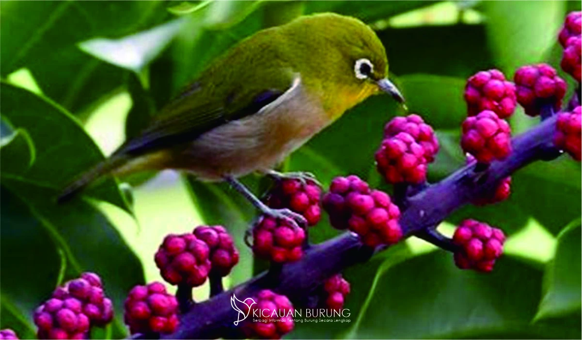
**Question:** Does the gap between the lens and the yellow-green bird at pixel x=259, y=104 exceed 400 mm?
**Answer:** yes

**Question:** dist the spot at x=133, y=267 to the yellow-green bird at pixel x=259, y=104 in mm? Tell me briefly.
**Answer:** approx 64 mm

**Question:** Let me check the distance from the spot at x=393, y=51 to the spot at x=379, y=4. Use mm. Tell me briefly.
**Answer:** Looks like 35 mm.

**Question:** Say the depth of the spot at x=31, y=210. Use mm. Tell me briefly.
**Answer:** Maybe 576 mm.

